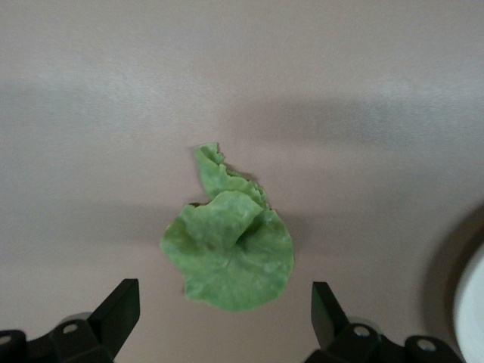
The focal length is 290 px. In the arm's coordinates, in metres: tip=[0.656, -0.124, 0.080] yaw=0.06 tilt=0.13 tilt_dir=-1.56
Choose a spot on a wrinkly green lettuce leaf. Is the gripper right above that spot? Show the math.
Wrinkly green lettuce leaf: at (229, 245)
Where the gripper would land: (231, 246)
Offset right in the picture ~ -0.002 m
Offset up in the picture ~ 0.001 m
Picture right, in the arm's axes = (cos(yaw), sin(yaw)) = (cos(0.06), sin(0.06)) = (0.998, 0.060)
Picture up, in the arm's axes = (-sin(yaw), cos(yaw)) = (-0.060, 0.998)
Move = offset right * picture right + offset up * picture up = -0.002 * (0.998, 0.060) + 0.001 * (-0.060, 0.998) = (-0.002, 0.001) m
New position = tip + move = (0.656, -0.124) + (-0.002, 0.001) = (0.654, -0.123) m
Length of the move = sqrt((-0.002)**2 + 0.001**2) = 0.002 m
Lined up (within 0.02 m)? 0.002 < 0.02, so yes
